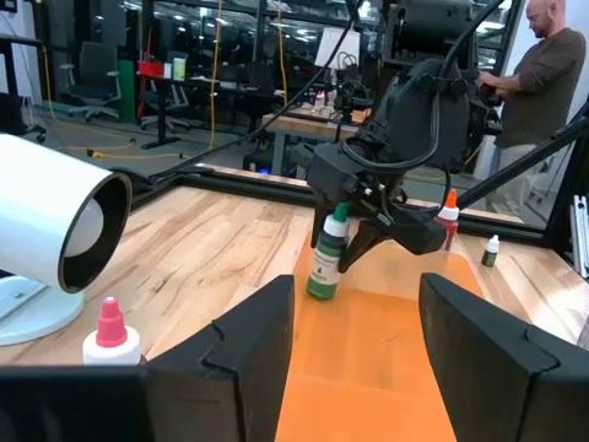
Q1. Of pixel 587,226 and the green-capped dye bottle at 327,255, which has the smaller depth?
A1. The green-capped dye bottle at 327,255.

Q2. How far does the camera sit from pixel 155,404? A rough figure will do. Spell it out.
A2. Four centimetres.

Q3. Given the flat orange tray at 357,356 and pixel 455,66, return the one closer to the camera.
A3. Pixel 455,66.

